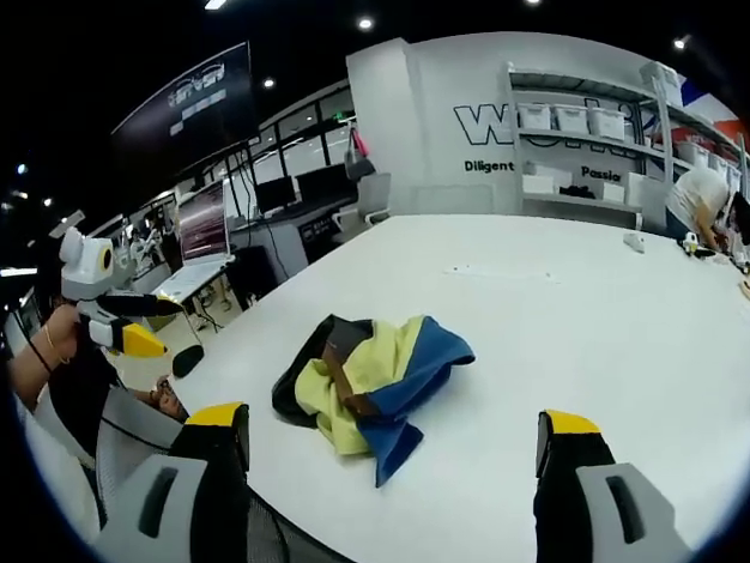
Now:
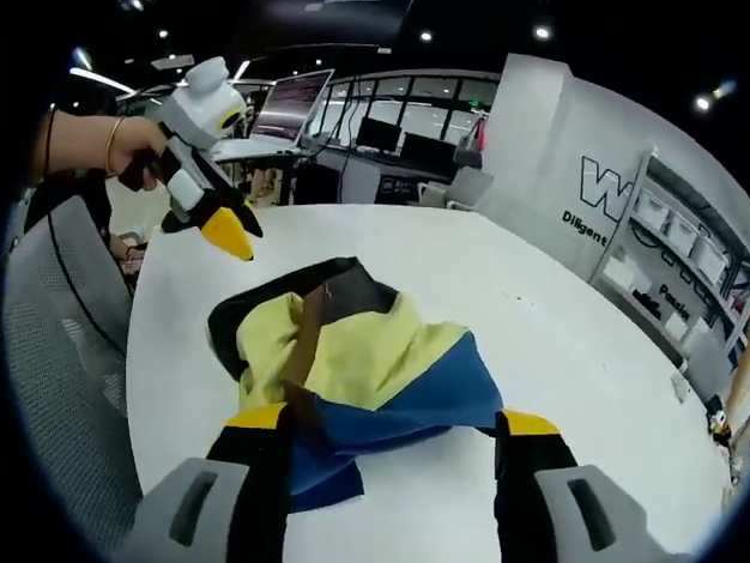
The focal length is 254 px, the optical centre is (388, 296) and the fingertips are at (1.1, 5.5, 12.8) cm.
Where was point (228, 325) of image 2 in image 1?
[287, 402]
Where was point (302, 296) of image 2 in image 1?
[319, 357]
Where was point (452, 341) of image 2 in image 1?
[418, 328]
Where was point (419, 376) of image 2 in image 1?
[411, 356]
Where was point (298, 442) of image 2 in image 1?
[368, 428]
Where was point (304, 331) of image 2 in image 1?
[335, 374]
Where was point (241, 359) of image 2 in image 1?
[310, 414]
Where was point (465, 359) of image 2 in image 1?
[433, 333]
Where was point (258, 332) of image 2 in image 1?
[309, 392]
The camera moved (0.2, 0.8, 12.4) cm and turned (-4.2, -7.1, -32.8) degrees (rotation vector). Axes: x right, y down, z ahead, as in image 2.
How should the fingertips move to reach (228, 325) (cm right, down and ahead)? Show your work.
Match in image 1: (287, 402)
Lens distortion: significant, but it mostly cancels in the depth
With the camera's turn undone = (287, 402) rotated by (4.2, 7.1, 32.8) degrees = (289, 319)
Shift in x = 289 − 228 = 61 px
Pixels from centre = 289 − 388 = -99 px
Depth = (focal length × move right − pixels from centre × move ahead) / shift = (254 × 0.2 − (-99) × 12.4) / 61 = (50.8 − (-1227.6)) / 61 = 1278.4 / 61 = 21.0 cm
Right of the camera ≈ -15.5 cm
Down from the camera ≈ 2.8 cm
Offset = (right, down, depth) − fingertips = (-15.5, 2.8, 21.0) − (1.1, 5.5, 12.8) = (-16.6, -2.7, 8.2) cm
Between the fingers? no
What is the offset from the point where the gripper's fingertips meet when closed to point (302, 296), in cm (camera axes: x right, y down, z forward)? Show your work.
Match in image 1: (319, 357)
Lens distortion: too large to triangulate
Depth ≈ 25.3 cm
Right of the camera ≈ -8.9 cm
Down from the camera ≈ 0.0 cm
Offset = (right, down, depth) − fingertips = (-8.9, 0.0, 25.3) − (1.1, 5.5, 12.8) = (-10.0, -5.5, 12.5) cm
Between the fingers? no
